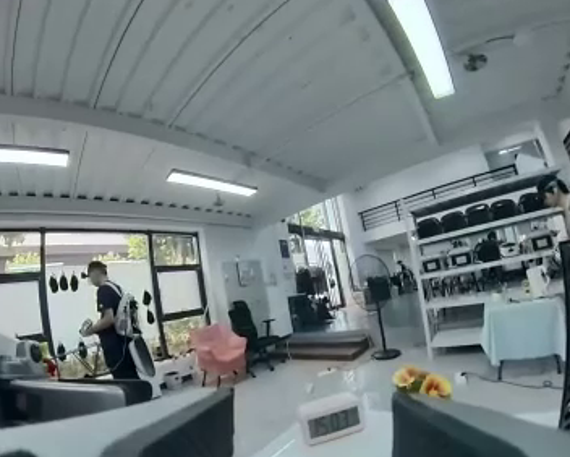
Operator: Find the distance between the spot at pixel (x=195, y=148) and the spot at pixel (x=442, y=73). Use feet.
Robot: About 7.7 ft.
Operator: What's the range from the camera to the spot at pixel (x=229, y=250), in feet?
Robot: About 15.8 ft.
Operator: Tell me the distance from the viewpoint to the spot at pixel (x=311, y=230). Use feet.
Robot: About 18.7 ft.
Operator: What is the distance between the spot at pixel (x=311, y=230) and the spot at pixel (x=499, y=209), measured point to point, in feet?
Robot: About 13.0 ft.
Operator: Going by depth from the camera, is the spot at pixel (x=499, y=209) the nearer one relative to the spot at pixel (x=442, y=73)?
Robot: No.
